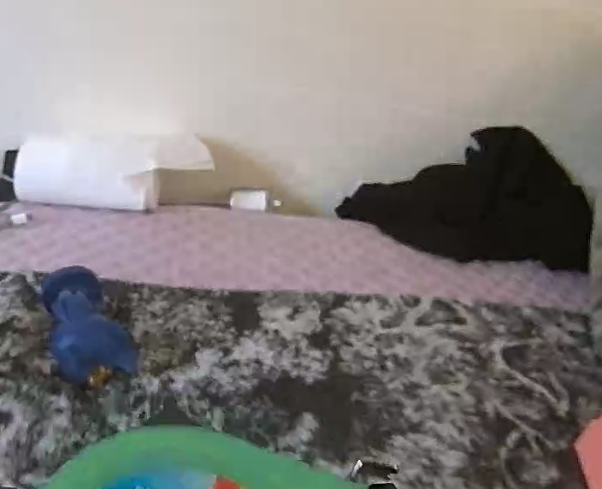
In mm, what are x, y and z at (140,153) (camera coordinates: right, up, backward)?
(-164, 98, -577)

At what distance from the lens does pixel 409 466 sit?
15.52 inches

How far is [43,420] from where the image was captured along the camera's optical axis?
37.0cm

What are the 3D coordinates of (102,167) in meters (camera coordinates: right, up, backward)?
(-0.200, 0.082, -0.556)

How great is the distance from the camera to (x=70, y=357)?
1.298ft

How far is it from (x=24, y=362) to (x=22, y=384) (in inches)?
0.99

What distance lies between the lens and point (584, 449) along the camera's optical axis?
15.78 inches

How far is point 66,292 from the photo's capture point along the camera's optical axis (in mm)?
430

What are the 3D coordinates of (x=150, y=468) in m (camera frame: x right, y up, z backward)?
(-0.026, -0.040, -0.093)

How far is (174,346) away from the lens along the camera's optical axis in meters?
0.46

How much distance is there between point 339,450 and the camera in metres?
0.40

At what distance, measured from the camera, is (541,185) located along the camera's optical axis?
0.64 metres

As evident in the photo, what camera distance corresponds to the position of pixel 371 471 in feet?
1.26
